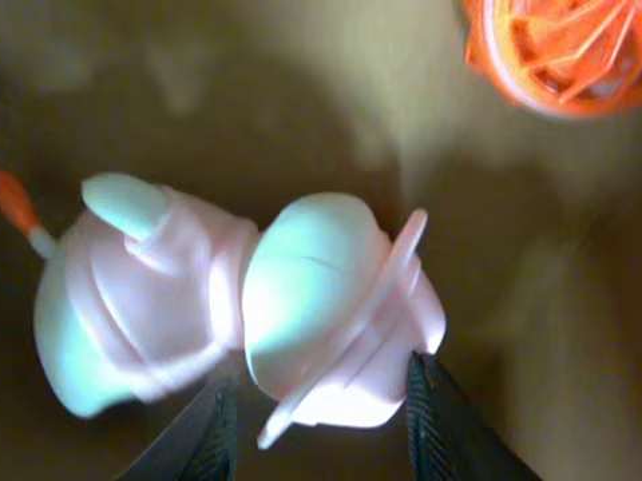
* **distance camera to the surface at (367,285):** 10.3cm
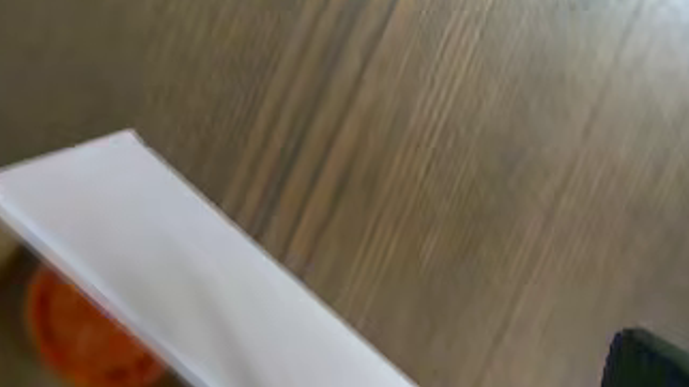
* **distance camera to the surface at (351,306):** 24.1cm
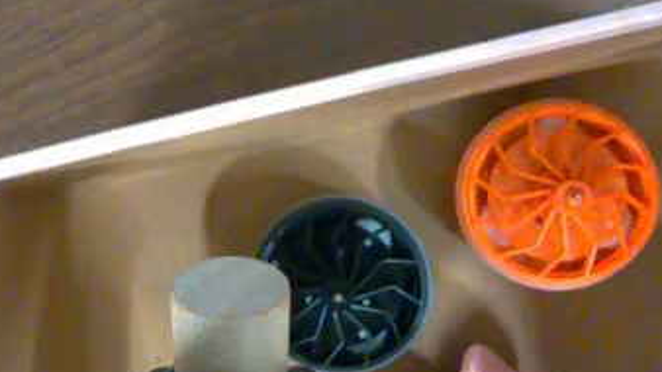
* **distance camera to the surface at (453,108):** 20.8cm
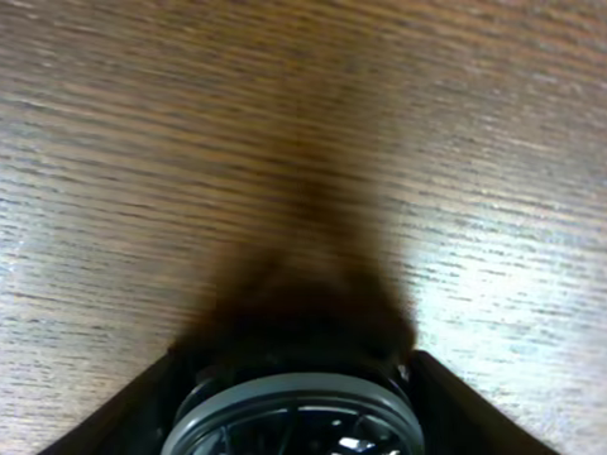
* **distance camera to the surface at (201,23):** 6.2cm
